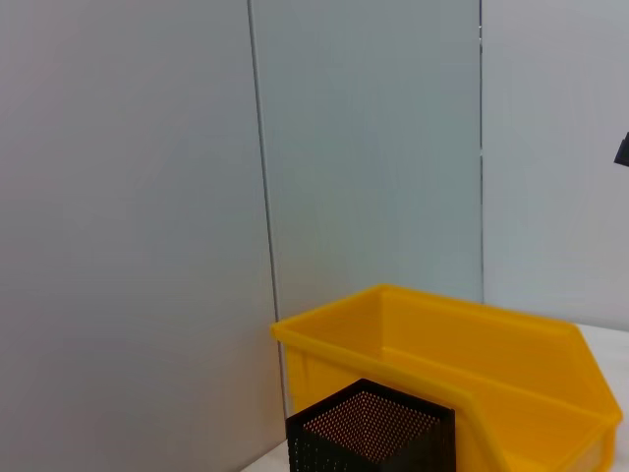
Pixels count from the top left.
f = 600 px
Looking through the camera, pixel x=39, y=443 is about 36.9 centimeters away.
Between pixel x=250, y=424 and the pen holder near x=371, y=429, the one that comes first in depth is the pen holder near x=371, y=429.
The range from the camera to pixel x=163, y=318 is 42.7 centimeters.
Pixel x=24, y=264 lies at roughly 34.9 centimeters from the camera.
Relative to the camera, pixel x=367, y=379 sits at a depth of 41.2 centimeters.
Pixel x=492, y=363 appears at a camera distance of 48.9 centimeters.
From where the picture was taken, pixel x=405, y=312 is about 54.5 centimeters away.
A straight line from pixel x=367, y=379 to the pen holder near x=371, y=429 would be 3.3 centimeters long.
